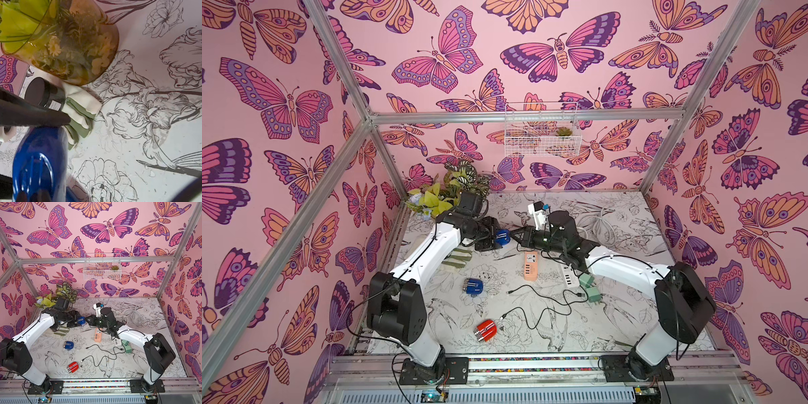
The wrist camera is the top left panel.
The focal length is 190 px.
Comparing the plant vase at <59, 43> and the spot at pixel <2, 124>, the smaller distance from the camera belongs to the spot at pixel <2, 124>.
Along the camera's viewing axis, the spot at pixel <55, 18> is 28cm out.
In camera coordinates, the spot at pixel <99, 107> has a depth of 36cm.
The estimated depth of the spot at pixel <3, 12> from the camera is 23cm.
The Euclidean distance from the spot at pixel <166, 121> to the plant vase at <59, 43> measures 18cm.
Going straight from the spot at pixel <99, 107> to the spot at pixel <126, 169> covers 10cm.
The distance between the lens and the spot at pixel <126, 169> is 31cm.
